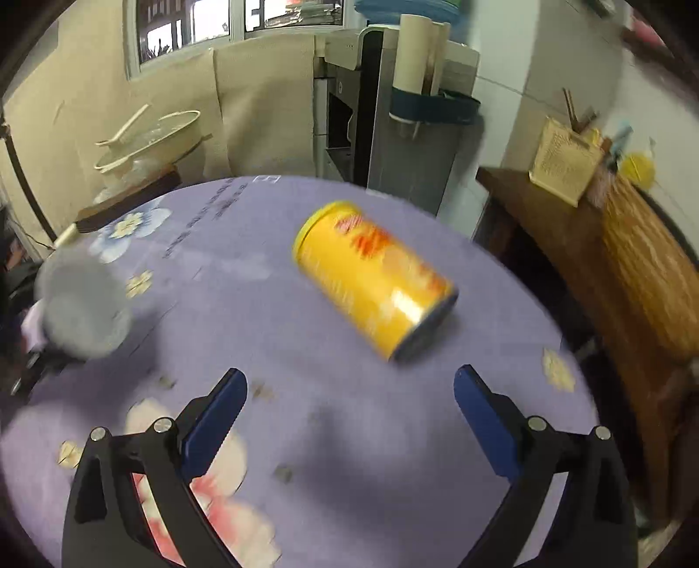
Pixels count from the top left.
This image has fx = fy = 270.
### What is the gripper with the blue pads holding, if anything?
Nothing

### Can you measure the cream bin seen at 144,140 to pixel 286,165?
Measured point to point, the cream bin seen at 144,140 and pixel 286,165 are 512 mm apart.

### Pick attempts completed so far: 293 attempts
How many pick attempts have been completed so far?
293 attempts

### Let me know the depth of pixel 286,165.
Measured from the camera, pixel 286,165 is 830 mm away.

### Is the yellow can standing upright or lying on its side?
Lying on its side

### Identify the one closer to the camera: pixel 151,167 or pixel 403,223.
Between pixel 151,167 and pixel 403,223, the lens is nearest to pixel 403,223.

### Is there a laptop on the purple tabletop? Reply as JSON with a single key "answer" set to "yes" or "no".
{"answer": "no"}

